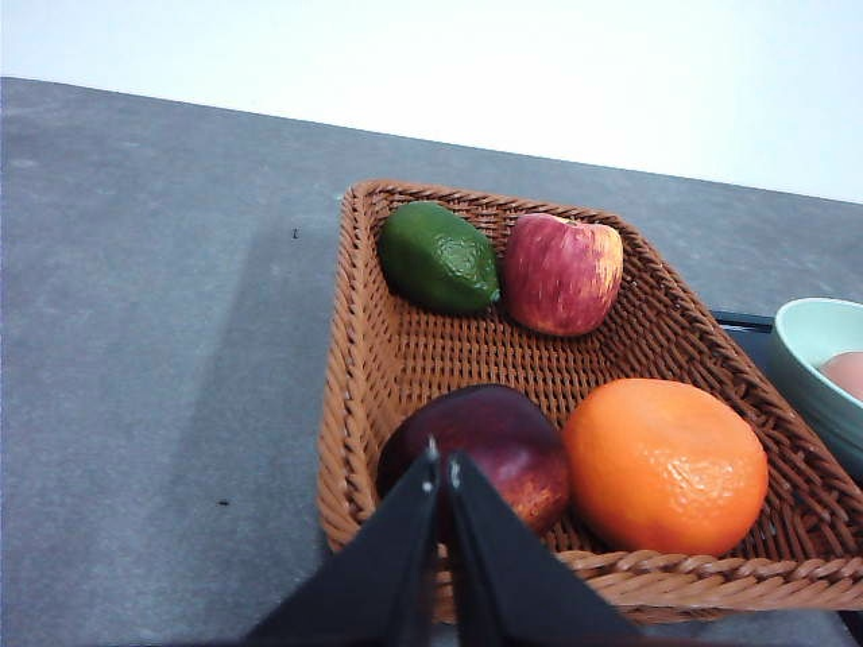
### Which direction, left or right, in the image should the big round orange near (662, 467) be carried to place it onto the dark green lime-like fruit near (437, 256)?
left

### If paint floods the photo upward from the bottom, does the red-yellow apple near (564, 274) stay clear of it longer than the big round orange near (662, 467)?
yes

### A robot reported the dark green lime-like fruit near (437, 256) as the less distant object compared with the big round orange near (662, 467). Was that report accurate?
no

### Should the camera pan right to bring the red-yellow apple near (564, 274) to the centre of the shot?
yes

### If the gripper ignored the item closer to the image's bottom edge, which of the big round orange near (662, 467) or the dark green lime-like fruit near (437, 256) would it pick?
the dark green lime-like fruit

